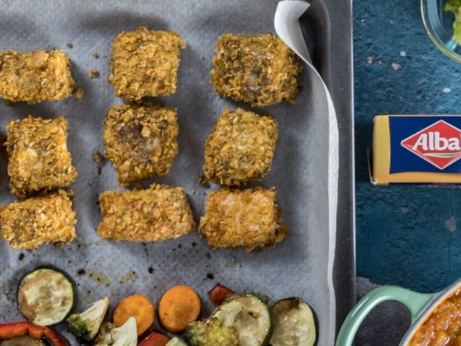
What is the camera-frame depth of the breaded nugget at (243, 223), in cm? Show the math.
Opposite edges: (198, 229), (288, 229)
Physical size across the view ≈ 6.6 cm
Size in pixels = 288 − 198 = 90 px
Focal length ≈ 1170 px
Depth = focal length × physical size / size in pixels = 1170 × 6.6 / 90 = 85.8 cm
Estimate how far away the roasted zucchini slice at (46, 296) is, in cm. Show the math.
Opposite edges: (16, 296), (76, 296)
Physical size across the view ≈ 4.4 cm
Size in pixels = 76 − 16 = 60 px
Depth = focal length × physical size / size in pixels = 1170 × 4.4 / 60 = 85.8 cm
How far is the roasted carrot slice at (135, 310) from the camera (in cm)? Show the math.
Opposite edges: (116, 305), (153, 321)
Physical size across the view ≈ 3.0 cm
Size in pixels = √((153 − 116)² + (321 − 305)²) = 40 px
Depth = focal length × physical size / size in pixels = 1170 × 3.0 / 40 = 87.8 cm
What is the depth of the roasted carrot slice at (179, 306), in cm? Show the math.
Opposite edges: (179, 285), (179, 332)
Physical size across the view ≈ 3.5 cm
Size in pixels = 332 − 285 = 47 px
Depth = focal length × physical size / size in pixels = 1170 × 3.5 / 47 = 87.1 cm
